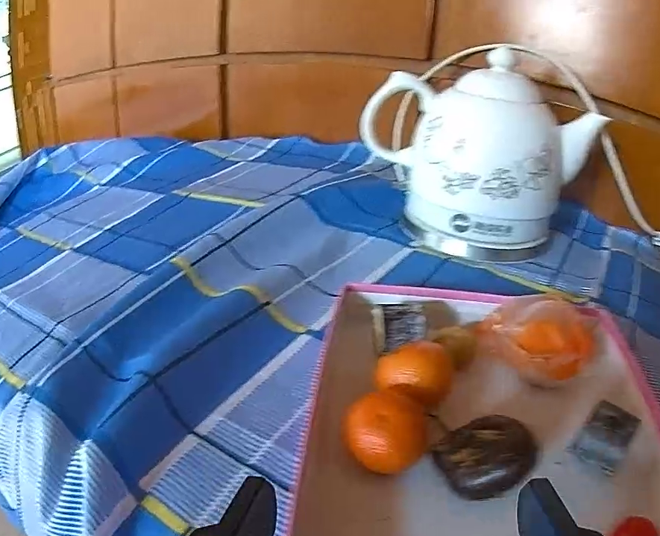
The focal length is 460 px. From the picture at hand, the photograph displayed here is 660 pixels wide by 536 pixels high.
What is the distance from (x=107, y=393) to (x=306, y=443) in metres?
0.151

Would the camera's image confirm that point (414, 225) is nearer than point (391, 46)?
Yes

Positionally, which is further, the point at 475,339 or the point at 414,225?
the point at 414,225

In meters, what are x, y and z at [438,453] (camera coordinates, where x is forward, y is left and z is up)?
(0.195, -0.050, -0.085)

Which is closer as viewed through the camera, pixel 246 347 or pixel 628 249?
pixel 246 347

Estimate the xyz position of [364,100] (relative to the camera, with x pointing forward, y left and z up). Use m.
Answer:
(0.648, -0.043, 0.250)

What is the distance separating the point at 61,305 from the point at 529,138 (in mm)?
425

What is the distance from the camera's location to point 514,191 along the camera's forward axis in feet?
1.221

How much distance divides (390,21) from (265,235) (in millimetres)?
376

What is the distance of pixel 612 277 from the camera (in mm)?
385

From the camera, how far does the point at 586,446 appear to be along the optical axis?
0.618 ft

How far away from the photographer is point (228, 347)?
11.03 inches

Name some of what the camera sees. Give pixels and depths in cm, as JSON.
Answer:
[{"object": "blue plaid tablecloth", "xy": [137, 290], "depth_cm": 33.0}]

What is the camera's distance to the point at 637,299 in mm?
347

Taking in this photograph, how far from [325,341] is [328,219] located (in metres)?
0.233

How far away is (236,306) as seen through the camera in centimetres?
31.1

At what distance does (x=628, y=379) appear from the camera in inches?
9.06

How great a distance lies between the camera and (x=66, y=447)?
0.214 metres
